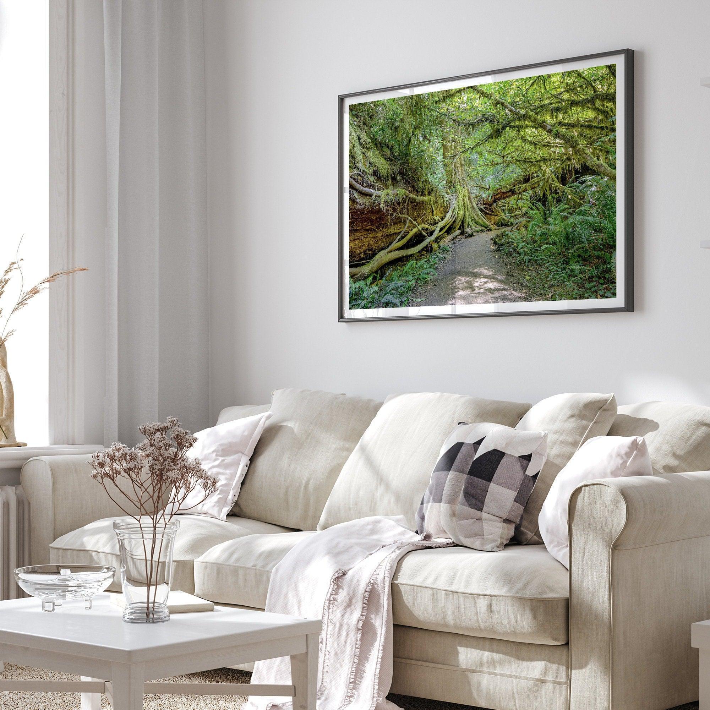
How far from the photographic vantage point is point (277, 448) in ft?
12.1

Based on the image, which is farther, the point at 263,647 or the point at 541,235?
the point at 541,235

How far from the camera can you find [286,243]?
14.4 feet

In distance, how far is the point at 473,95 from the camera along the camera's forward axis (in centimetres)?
381

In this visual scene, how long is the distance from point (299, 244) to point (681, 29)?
1.75 m

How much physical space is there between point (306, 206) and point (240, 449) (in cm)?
117

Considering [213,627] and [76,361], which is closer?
[213,627]

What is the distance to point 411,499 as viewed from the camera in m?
3.22

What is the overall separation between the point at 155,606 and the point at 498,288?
2056 millimetres

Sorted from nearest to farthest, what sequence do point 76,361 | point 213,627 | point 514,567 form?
point 213,627
point 514,567
point 76,361

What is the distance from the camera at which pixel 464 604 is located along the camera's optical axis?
2.50m

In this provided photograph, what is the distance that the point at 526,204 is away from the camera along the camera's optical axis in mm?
3658

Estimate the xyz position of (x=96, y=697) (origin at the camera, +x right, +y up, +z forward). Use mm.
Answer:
(-669, -886, 2615)

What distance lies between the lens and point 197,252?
180 inches

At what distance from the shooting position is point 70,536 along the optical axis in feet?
11.0

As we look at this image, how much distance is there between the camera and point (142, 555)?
2.08 metres

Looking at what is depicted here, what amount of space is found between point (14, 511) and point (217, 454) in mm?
751

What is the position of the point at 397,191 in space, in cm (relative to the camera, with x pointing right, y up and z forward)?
(17, 65, 400)

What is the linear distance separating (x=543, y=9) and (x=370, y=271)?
118 cm

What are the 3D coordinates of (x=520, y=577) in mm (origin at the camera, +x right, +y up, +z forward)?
(403, -542, 2461)

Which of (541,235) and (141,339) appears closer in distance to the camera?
(541,235)

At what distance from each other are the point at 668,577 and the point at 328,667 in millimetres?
900

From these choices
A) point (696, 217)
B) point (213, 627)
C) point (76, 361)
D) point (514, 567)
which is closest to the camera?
point (213, 627)
